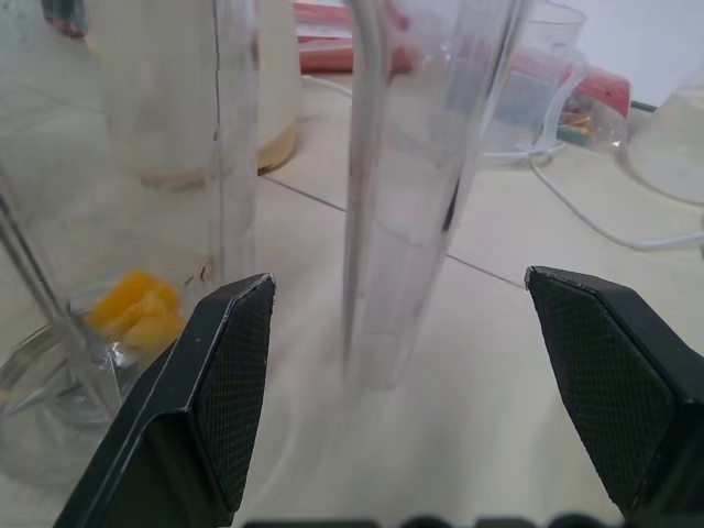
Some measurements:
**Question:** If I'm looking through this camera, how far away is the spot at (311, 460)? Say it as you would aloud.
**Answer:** One hundred sixty-seven millimetres.

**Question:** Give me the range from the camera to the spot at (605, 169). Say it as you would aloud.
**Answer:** Three hundred seventy-nine millimetres.

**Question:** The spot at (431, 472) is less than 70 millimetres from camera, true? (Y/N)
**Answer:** N.

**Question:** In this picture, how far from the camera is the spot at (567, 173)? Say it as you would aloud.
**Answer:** Three hundred sixty-nine millimetres.

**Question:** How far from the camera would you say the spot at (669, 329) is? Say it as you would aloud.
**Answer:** Sixty-seven millimetres.

